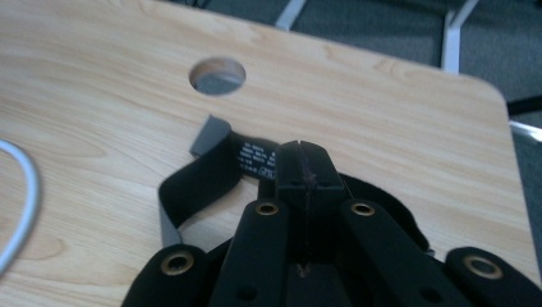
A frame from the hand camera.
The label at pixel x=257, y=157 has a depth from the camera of 178 mm.
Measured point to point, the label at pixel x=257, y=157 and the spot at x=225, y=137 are 26 mm apart.
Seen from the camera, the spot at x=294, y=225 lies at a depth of 82 mm.
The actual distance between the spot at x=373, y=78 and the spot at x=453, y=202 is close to 124 mm.
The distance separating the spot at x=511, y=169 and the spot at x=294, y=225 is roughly 218 mm.
